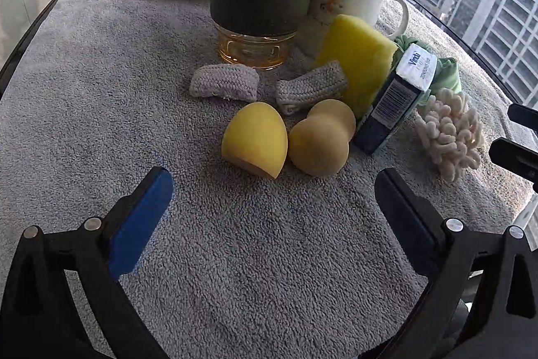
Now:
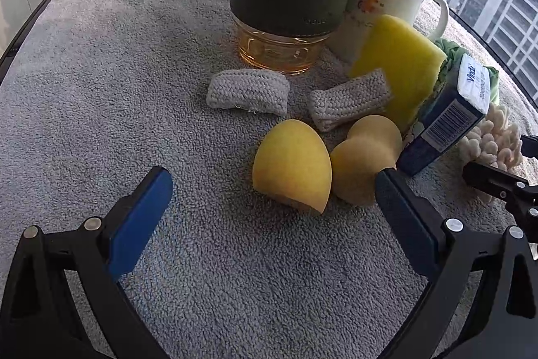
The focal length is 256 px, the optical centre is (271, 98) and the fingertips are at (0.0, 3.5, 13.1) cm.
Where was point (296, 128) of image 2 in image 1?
[259, 110]
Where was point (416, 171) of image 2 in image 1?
[372, 149]
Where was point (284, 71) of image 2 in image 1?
[258, 67]
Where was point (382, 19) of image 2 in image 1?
[337, 18]
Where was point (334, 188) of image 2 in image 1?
[293, 160]
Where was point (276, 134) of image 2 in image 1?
[242, 115]
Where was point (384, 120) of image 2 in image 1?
[338, 103]
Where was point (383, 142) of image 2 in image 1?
[337, 122]
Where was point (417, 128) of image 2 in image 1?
[369, 109]
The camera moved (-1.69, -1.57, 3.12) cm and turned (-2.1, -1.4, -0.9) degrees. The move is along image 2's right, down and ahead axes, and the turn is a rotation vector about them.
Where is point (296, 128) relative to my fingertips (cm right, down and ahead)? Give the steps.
Same point in image 1: (259, 110)
Lens distortion: small
Without the rotation = (259, 110) rotated by (2.1, 1.4, 0.9) degrees = (265, 100)
Shift in x = 265 - 296 = -31 px
Pixels from centre = 265 - 271 = -6 px
Depth = (focal length * move right - pixels from centre * move ahead) / shift = (256 * (-1.69) - (-6) * 3.12) / (-31) = (-432.64 - (-18.72)) / (-31) = -413.92 / (-31) = 13.4 cm
Right of the camera = (x - centre x) * depth / focal length = (296 - 271) * 13.4 / 256 = 1.3 cm
Down from the camera = (y - centre y) * depth / focal length = (128 - 98) * 13.4 / 256 = 1.6 cm
From the fingertips = (right, down, depth) - fingertips = (1.3, 1.6, 13.4) - (0.0, 3.5, 13.1) = (1.3, -1.9, 0.3) cm
If I closed now, would that point be between the fingertips? maybe
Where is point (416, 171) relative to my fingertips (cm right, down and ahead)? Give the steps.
Same point in image 1: (372, 149)
Lens distortion: too large to triangulate
Depth by eye ≈ 14.4 cm
Right of the camera ≈ 9.5 cm
Down from the camera ≈ 4.8 cm
From the fingertips = (right, down, depth) - fingertips = (9.5, 4.8, 14.4) - (0.0, 3.5, 13.1) = (9.5, 1.3, 1.3) cm
If I closed now, would that point be between the fingertips? no
